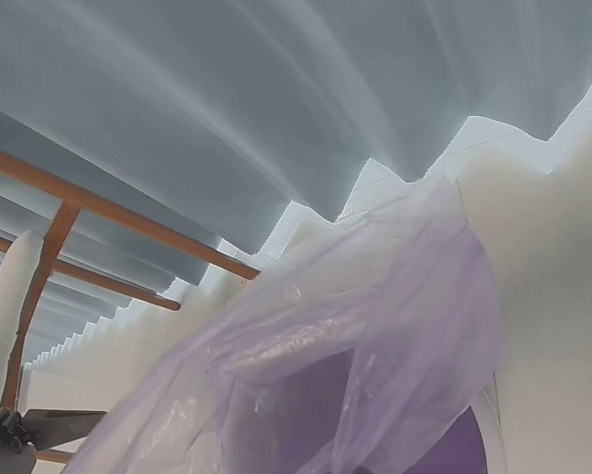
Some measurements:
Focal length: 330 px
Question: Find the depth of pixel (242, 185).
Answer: 62.1 cm

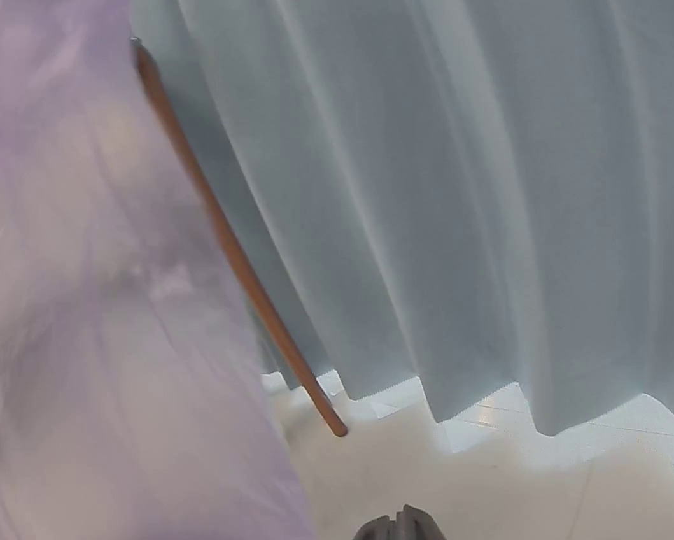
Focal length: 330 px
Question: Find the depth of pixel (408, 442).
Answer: 44.8 cm

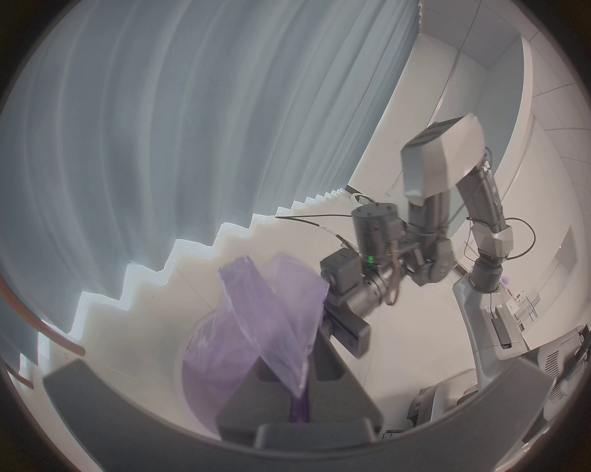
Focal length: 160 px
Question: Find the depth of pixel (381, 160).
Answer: 174.0 cm

